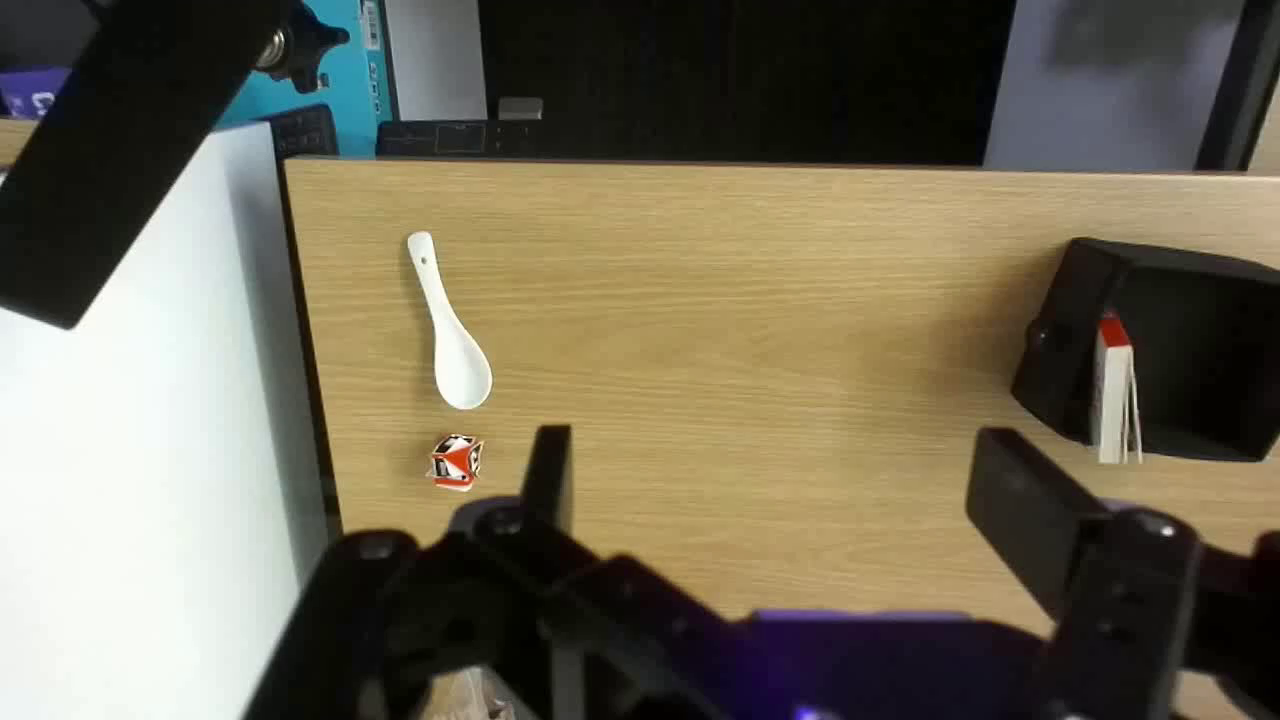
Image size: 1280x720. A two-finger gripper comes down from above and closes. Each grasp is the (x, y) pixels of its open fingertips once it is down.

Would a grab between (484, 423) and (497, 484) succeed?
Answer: No

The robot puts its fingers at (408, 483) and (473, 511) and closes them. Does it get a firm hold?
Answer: No

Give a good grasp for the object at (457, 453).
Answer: [[425, 439], [492, 467]]

